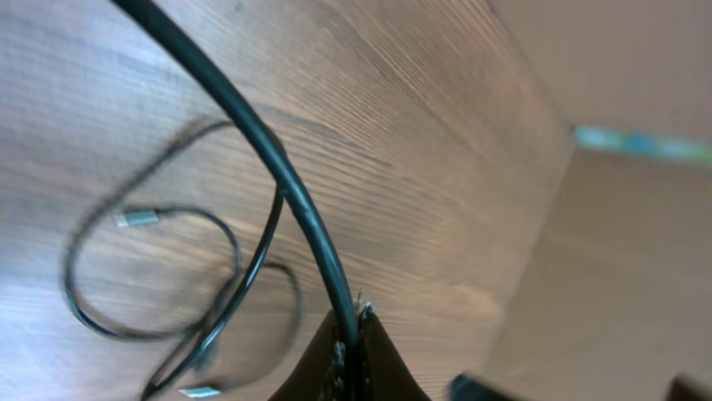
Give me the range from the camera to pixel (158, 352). 32 cm
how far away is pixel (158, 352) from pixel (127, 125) 20 cm
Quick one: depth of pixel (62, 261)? 26 cm
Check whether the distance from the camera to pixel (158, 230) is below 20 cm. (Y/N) N
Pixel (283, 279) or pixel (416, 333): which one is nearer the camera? Pixel (283, 279)
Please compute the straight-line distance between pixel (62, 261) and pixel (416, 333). 48 cm
